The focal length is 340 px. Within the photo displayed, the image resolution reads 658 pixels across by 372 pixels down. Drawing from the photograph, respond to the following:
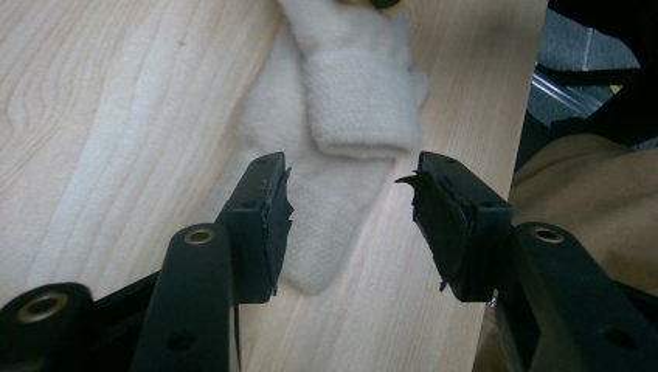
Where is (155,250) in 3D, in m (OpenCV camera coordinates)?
(-0.087, 0.032, 0.168)

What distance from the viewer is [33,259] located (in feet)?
0.503

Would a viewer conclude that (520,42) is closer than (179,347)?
No

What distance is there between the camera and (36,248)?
0.507 feet

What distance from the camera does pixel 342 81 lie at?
17.3 centimetres

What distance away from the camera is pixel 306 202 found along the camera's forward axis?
0.600 ft

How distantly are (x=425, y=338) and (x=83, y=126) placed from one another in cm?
22.0

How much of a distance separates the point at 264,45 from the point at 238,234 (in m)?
0.172

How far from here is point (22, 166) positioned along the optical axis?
0.162m

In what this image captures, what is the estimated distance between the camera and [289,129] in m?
0.169

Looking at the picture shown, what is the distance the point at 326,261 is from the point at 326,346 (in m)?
0.045

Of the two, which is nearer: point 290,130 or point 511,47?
point 290,130

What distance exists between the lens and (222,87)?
0.655 ft

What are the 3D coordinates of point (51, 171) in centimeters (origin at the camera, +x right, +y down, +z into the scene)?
(-13.7, -0.7, 16.5)

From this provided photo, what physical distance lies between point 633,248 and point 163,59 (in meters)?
0.324

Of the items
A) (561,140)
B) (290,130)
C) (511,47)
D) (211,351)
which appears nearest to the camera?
(211,351)

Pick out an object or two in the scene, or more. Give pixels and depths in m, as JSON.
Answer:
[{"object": "cream glove", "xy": [357, 99], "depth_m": 0.175}, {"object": "tan sleeve", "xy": [590, 192], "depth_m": 0.255}]

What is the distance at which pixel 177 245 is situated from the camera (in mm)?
70
